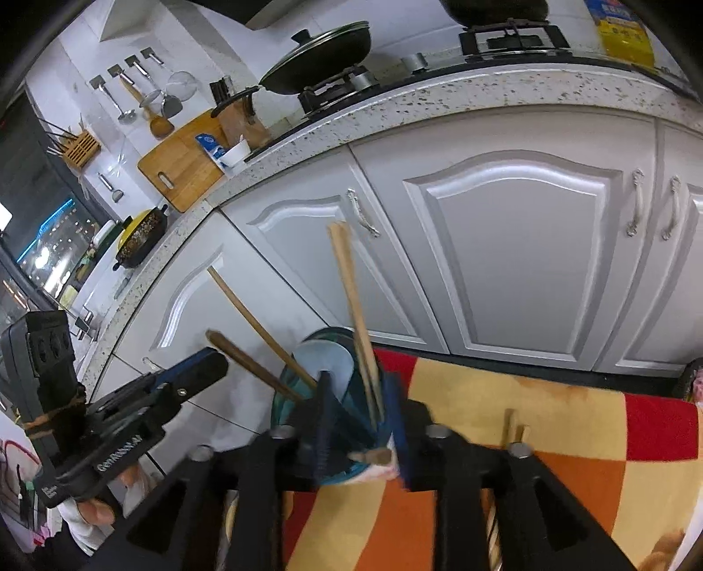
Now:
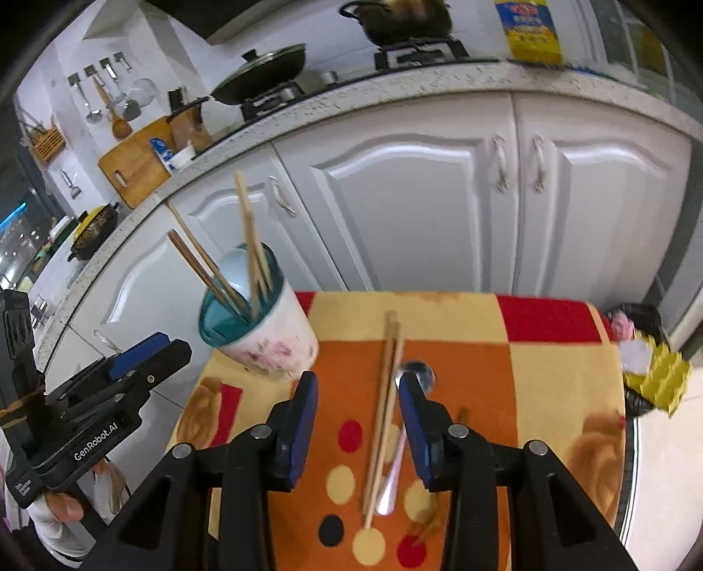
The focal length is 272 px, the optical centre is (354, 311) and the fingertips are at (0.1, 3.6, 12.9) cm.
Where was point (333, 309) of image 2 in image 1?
[440, 391]
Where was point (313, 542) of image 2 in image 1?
out of view
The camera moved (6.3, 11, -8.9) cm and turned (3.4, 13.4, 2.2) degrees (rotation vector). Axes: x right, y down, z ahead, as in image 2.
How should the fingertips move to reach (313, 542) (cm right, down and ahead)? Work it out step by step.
In image 1: out of view, so can't triangulate
Estimated depth: about 19.6 cm
Right of the camera: about -4.2 cm
Down from the camera: about 23.2 cm
From the fingertips = (right, down, depth) - fingertips = (-4.2, 23.2, 19.6) - (0.1, 3.6, 12.9) = (-4.3, 19.6, 6.7) cm
Between the fingers? no
